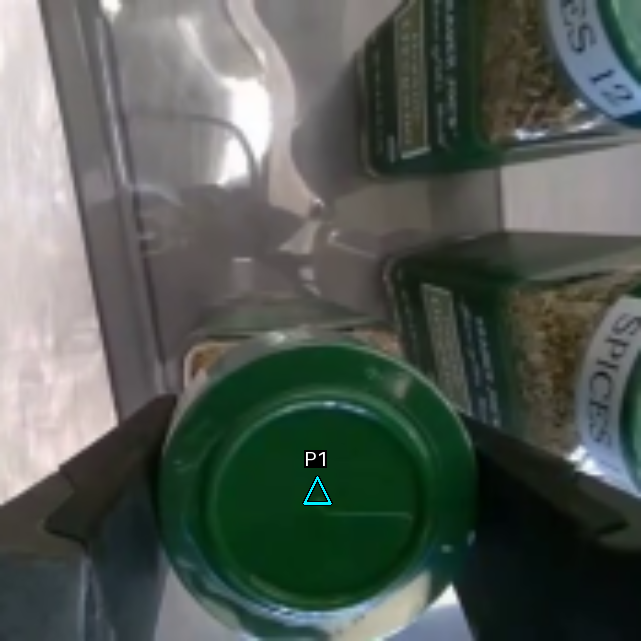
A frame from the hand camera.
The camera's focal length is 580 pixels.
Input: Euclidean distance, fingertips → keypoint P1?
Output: 3.1 cm.
